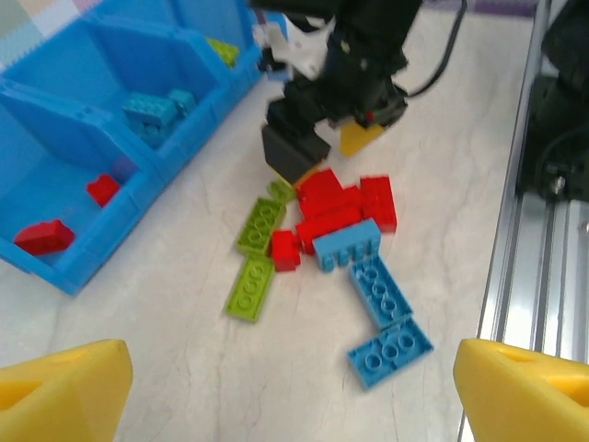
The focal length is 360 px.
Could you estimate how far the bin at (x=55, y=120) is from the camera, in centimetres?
about 39.3 cm

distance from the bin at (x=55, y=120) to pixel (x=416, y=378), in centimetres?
about 44.5 cm

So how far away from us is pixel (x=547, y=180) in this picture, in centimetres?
about 37.3 cm

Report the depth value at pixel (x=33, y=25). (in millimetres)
about 595 mm

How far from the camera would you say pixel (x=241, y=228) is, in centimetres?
about 40.1 cm

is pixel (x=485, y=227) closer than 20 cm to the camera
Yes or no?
no

